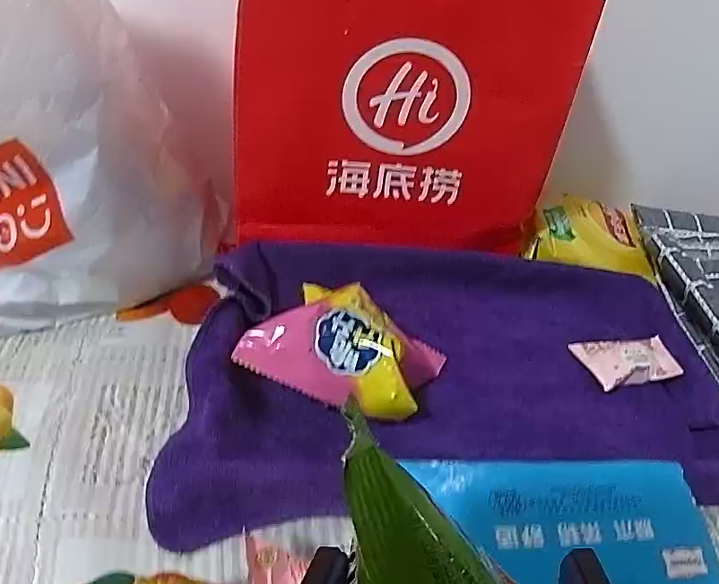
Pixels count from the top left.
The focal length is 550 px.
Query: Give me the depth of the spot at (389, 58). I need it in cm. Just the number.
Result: 33.7
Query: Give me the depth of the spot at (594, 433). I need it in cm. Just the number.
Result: 32.4
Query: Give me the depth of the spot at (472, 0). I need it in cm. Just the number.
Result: 31.1
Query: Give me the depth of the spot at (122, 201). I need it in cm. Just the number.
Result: 33.6
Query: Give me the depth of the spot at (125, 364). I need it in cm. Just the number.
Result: 34.8
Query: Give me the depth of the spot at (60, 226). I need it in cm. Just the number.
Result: 32.2
